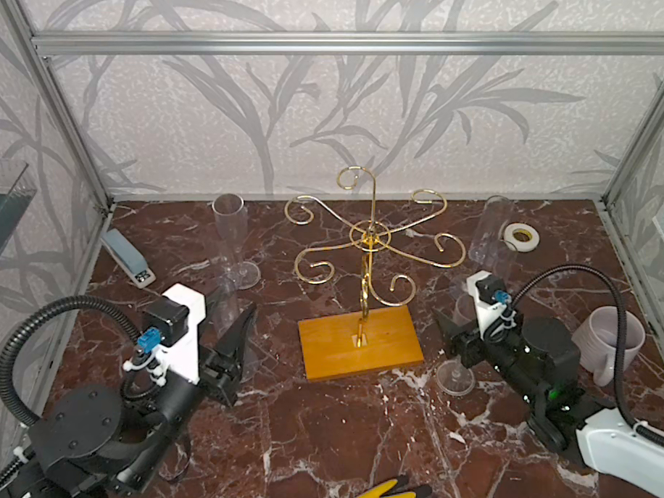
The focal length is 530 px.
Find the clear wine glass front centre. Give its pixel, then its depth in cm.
(486, 251), 100.1 cm
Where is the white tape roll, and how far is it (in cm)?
(528, 246), 115.1 cm
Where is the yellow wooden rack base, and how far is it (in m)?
(333, 346), 0.977 m
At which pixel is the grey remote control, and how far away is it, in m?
(134, 266), 1.060 m
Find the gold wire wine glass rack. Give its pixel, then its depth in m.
(312, 269), 1.108 m
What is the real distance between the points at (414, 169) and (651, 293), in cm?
57.0
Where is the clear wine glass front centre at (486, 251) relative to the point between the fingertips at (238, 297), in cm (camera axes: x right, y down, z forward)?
38.9, -4.5, 42.3
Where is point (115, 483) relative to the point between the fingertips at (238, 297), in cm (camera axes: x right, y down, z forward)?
-9.1, 15.6, -10.4
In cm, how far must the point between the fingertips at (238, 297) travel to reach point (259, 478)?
41.3
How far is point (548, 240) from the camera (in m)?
1.162
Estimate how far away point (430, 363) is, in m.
0.970
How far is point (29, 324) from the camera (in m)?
0.364
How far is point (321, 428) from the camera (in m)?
0.902
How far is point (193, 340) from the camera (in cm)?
47.3
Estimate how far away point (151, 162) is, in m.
1.201
